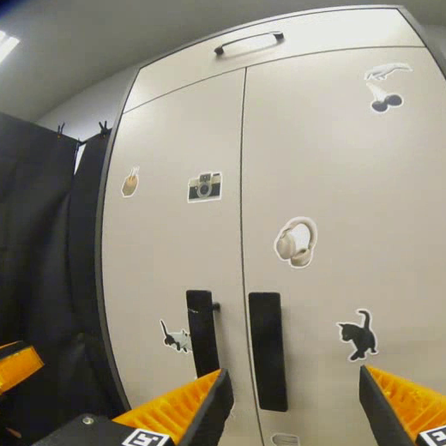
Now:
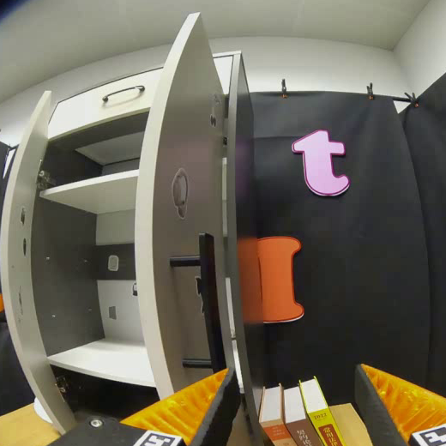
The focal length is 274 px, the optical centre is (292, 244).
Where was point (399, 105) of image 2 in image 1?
out of view
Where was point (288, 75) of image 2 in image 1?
hidden
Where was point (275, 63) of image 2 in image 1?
hidden
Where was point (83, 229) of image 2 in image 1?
hidden
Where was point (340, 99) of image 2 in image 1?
out of view
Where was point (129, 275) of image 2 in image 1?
hidden
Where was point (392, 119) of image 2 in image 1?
out of view
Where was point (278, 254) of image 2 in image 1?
out of view
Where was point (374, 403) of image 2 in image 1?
on the gripper
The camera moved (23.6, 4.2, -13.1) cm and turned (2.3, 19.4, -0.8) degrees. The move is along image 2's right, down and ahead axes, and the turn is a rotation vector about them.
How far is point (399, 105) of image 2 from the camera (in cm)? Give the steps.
Match in image 1: out of view, so can't triangulate
Depth by eye ~ 109.5 cm
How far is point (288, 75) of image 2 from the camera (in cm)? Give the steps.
Match in image 1: hidden, so can't triangulate
Depth by eye ~ 168.7 cm
